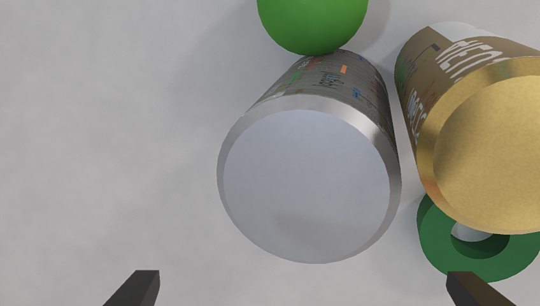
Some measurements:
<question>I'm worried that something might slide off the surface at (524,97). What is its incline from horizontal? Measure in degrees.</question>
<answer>0</answer>
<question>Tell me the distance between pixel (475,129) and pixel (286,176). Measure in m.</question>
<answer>0.060</answer>
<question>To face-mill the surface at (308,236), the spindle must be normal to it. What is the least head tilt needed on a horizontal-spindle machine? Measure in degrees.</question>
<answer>90</answer>
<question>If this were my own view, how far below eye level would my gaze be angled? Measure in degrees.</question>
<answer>65</answer>
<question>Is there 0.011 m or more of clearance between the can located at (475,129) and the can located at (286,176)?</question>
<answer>no</answer>
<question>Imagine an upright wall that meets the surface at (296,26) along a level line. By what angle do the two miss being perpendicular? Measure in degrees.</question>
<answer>23</answer>
